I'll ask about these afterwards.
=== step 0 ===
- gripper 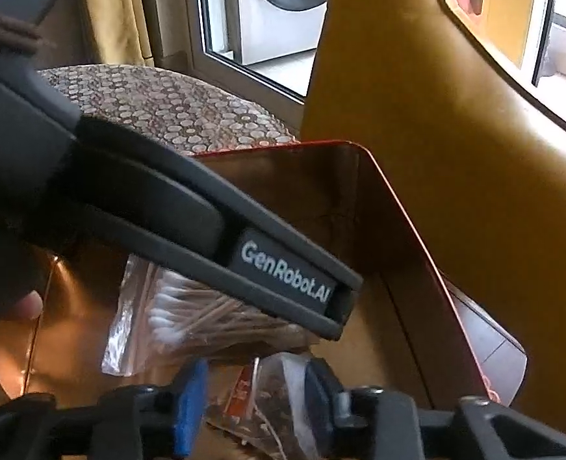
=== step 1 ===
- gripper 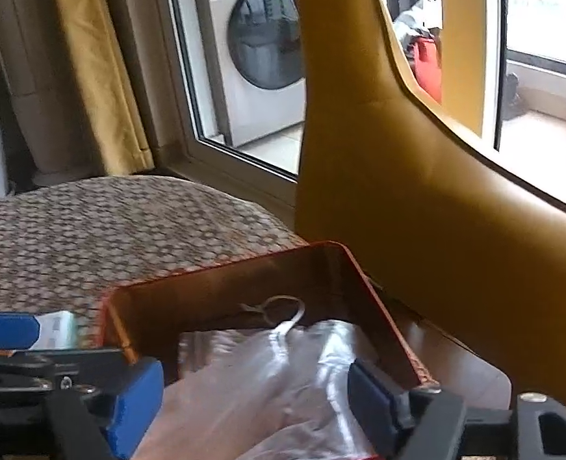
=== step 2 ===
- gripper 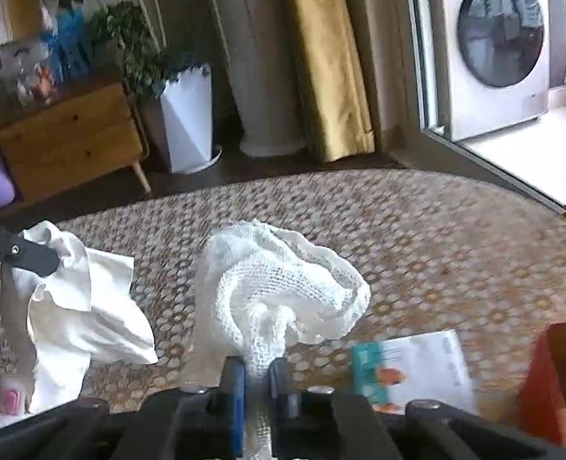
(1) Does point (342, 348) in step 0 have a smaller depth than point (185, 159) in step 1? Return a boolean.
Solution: True
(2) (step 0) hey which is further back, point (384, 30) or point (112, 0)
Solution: Point (112, 0)
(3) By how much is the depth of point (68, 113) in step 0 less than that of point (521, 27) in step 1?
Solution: 190.8 cm
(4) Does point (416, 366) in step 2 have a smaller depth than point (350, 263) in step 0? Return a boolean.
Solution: False
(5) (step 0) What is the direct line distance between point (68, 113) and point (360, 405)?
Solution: 8.4 cm
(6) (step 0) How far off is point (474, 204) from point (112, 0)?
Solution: 134.7 cm
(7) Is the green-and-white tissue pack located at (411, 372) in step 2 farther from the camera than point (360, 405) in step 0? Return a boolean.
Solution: True
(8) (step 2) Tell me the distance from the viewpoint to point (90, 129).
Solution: 161.6 cm
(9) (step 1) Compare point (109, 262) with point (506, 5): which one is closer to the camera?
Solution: Point (109, 262)
